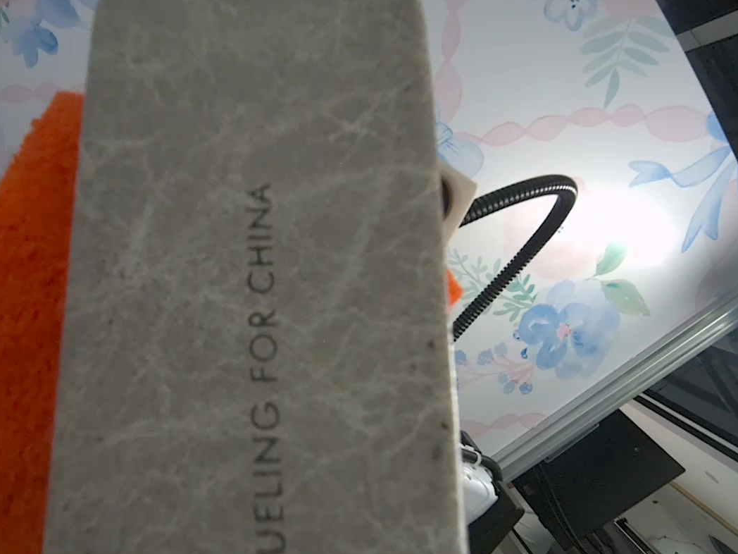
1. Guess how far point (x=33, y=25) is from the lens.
approx. 62.4 cm
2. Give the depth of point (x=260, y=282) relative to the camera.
approx. 7.6 cm
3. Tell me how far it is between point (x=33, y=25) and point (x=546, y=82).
approx. 72.0 cm
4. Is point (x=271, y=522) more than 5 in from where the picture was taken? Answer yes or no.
no
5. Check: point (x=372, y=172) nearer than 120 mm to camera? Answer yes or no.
yes
